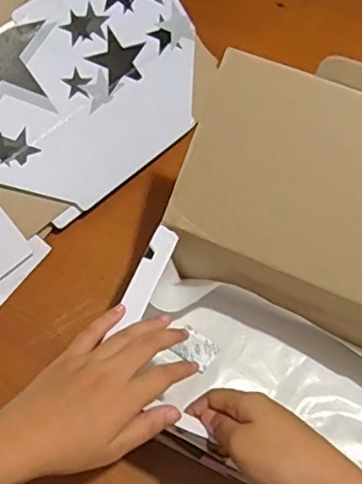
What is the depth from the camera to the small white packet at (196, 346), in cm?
51.9
